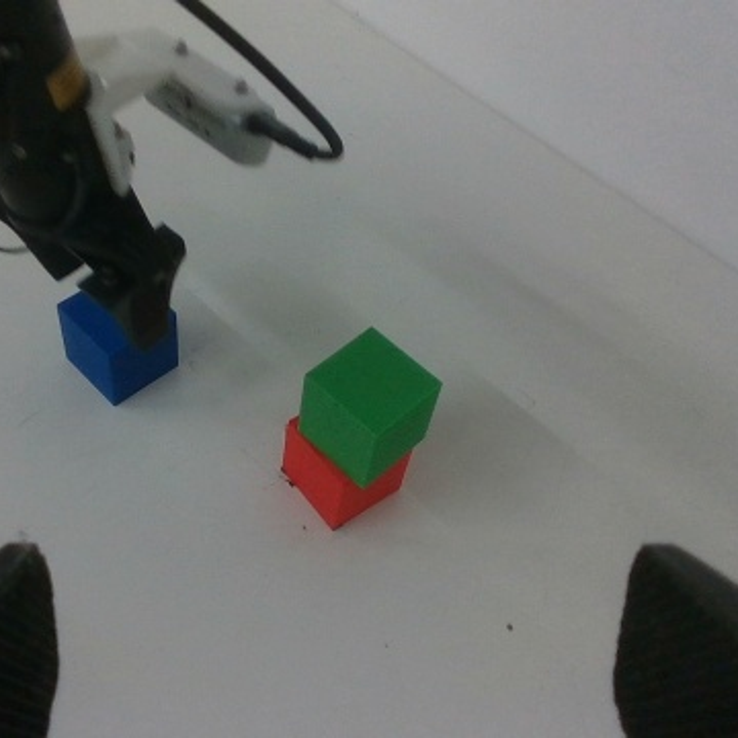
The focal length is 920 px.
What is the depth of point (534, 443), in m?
0.58
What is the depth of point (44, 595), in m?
0.11
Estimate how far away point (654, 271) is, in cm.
68.6
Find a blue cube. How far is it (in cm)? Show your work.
Position in the image: (119, 367)
Endpoints: (66, 349), (177, 349)
Apparent size = 177 - 66 = 111 px
Real size: about 6.6 cm
Depth = focal length * real size / apparent size = 920 * 6.6 / 111 = 54.7 cm
